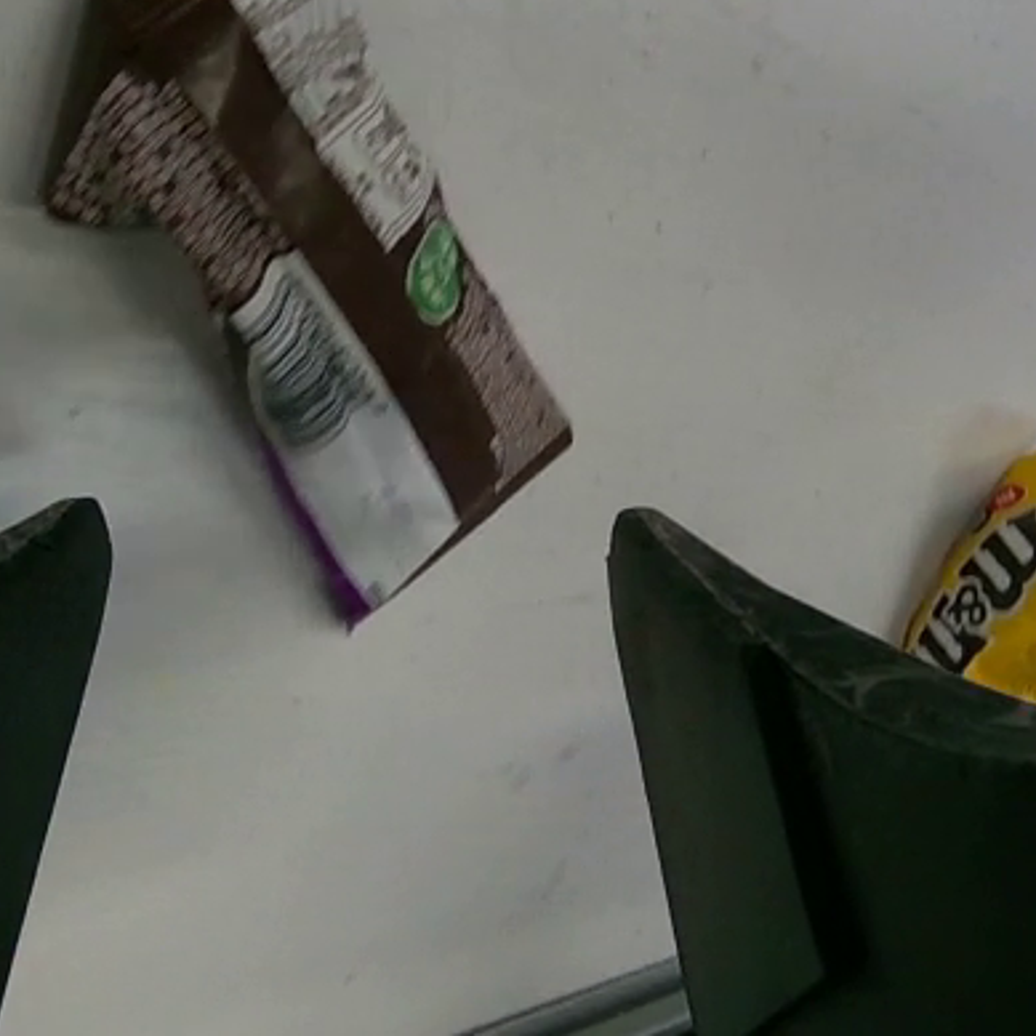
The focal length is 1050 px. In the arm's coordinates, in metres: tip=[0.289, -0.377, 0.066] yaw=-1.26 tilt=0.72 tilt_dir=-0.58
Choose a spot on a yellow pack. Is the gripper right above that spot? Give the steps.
Yellow pack: at (1005, 616)
Spot straight below the gripper: (271, 457)
Gap right in the image ≈ 0.239 m
Gap up in the image ≈ -0.121 m
Image right, in the arm's axes = (cos(yaw), sin(yaw)) = (cos(-1.26), sin(-1.26)) = (0.306, -0.952)
Image up, in the arm's axes = (-sin(yaw), cos(yaw)) = (0.952, 0.306)
Move = gap right × image right + gap up × image up = 0.239 × (0.306, -0.952) + (-0.121) × (0.952, 0.306) = (-0.042, -0.265) m
Goal = tip + move = (0.289, -0.377) + (-0.042, -0.265) = (0.247, -0.642) m
Distance to move = √((-0.042)² + (-0.265)²) = 0.268 m
Lined up (within 0.02 m)? 0.268 ≥ 0.02, so no
